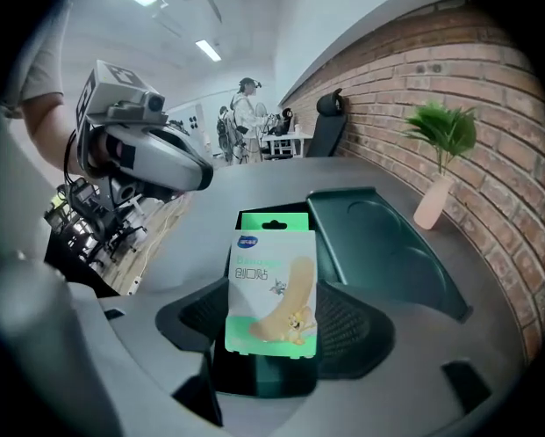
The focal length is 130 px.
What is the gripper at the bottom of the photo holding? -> A green and white bandage box
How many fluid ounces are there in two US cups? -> There are 16 US fluid ounces in two US cups.
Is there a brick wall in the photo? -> Yes, there is
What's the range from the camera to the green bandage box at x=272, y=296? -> approximately 86 millimetres
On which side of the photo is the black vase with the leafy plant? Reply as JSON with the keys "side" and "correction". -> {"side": "right", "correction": "The vase is pale pink, not black."}
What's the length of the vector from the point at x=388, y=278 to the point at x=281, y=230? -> approximately 119 millimetres
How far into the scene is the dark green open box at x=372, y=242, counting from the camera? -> approximately 135 millimetres
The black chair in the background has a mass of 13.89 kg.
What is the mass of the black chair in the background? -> The black chair has a mass of 13.89 kg.
